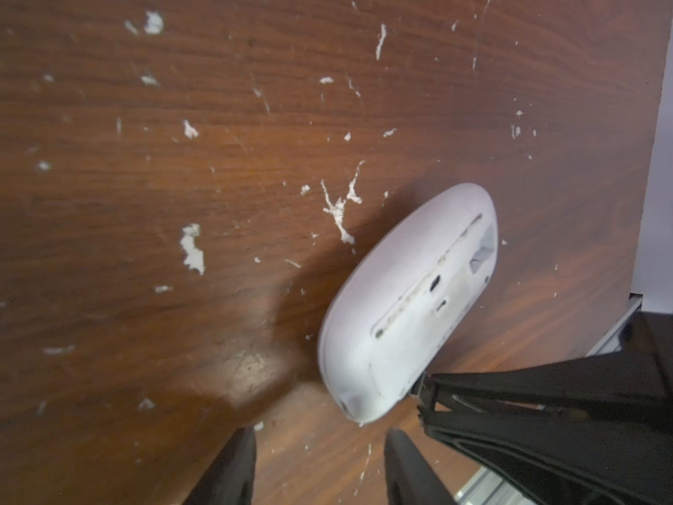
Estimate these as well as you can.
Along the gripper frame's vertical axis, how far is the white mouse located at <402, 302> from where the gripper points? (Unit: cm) up by 2.9
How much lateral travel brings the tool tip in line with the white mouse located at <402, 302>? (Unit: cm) right by 3.2
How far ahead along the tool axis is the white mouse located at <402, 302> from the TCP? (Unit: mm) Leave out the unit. 26
